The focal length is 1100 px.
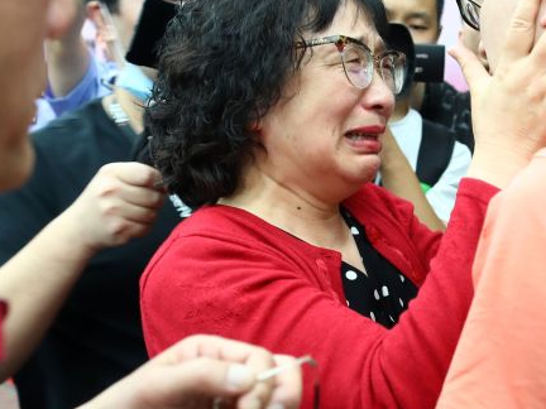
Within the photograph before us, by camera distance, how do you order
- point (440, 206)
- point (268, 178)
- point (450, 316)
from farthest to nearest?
point (440, 206)
point (268, 178)
point (450, 316)

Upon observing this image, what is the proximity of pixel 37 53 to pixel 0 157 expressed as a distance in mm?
69

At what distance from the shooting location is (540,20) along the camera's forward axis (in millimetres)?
1280

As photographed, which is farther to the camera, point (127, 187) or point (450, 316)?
point (127, 187)

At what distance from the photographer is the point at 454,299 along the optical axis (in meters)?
1.26

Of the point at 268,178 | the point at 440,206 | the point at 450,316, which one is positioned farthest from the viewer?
the point at 440,206

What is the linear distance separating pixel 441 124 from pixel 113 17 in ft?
4.45

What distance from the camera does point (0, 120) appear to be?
2.21 ft

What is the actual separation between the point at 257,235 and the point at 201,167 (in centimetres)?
16

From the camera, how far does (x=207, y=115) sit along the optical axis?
1595mm

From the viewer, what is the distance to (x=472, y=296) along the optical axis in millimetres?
1263

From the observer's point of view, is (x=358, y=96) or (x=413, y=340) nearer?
(x=413, y=340)

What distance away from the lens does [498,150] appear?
1.29 m

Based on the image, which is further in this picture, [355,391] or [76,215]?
[76,215]

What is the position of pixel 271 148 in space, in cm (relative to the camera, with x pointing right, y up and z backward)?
(0, 8, -159)

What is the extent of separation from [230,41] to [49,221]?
0.55m

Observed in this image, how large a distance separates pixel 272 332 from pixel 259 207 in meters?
0.28

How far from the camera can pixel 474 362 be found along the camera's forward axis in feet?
3.64

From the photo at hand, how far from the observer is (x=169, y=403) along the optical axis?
88cm

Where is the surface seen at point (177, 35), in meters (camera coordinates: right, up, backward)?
(-0.15, 0.26, -1.69)

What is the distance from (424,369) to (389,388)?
0.17 feet

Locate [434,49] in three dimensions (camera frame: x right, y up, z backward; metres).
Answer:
(0.40, 0.39, -2.74)

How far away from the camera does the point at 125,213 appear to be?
1665mm
